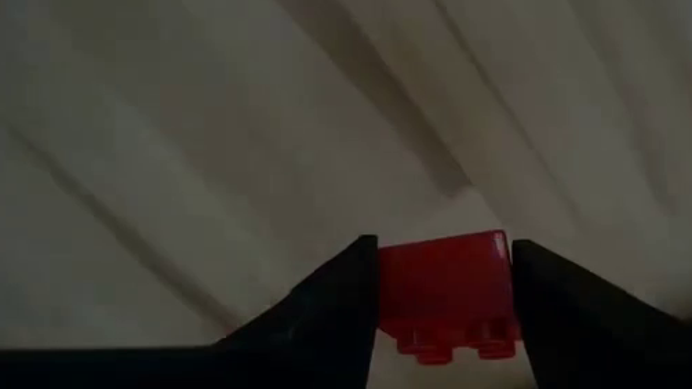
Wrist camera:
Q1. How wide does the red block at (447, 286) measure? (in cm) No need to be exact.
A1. It measures about 3 centimetres.

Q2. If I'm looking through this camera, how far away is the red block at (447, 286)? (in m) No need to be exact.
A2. 0.10 metres, roughly.

